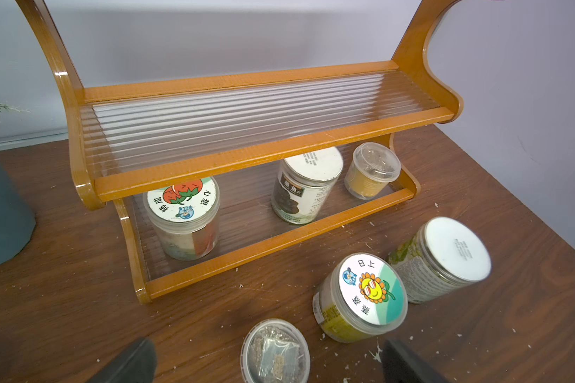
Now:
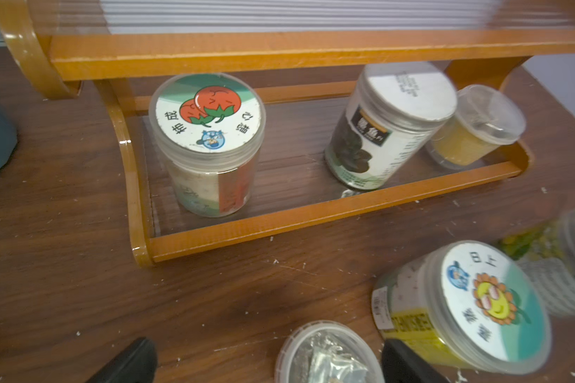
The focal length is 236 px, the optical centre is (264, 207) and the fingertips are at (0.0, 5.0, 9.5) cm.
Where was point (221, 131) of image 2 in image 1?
[191, 206]
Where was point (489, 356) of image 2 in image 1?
[369, 324]
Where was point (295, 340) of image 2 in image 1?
[251, 334]
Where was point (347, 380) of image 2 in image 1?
[286, 354]
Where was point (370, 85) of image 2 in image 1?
[286, 162]
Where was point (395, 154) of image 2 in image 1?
[312, 200]
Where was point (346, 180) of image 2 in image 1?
[287, 219]
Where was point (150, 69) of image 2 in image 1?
[148, 188]
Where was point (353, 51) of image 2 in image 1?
[261, 158]
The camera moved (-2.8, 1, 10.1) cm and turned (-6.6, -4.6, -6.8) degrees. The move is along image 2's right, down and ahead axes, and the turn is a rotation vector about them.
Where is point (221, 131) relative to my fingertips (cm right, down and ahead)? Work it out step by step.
Same point in image 1: (191, 206)
Lens distortion: small, but non-square pixels can throw off triangulation
Estimated depth ≈ 16.8 cm
Right of the camera ≈ -3.1 cm
Down from the camera ≈ -5.1 cm
Offset = (right, down, depth) - fingertips = (-3.1, -5.1, 16.8) - (0.0, 5.0, 9.5) = (-3.1, -10.1, 7.3) cm
Between the fingers? no
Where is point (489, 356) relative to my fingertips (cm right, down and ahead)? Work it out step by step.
Same point in image 1: (369, 324)
Lens distortion: small
Without the rotation = (369, 324) rotated by (6.6, 4.6, 6.8) degrees = (373, 308)
Shift in x = 373 - 489 = -116 px
Pixels from centre = 373 - 264 = 109 px
Depth = (focal length · move right - pixels from centre · move ahead) / shift = (236 · (-2.8) - 109 · 10.1) / (-116) = (-660.8 - 1100.9) / (-116) = -1761.7 / (-116) = 15.2 cm
Right of the camera ≈ 14.5 cm
Down from the camera ≈ 8.9 cm
Offset = (right, down, depth) - fingertips = (14.5, 8.9, 15.2) - (0.0, 5.0, 9.5) = (14.5, 3.9, 5.7) cm
Between the fingers? no
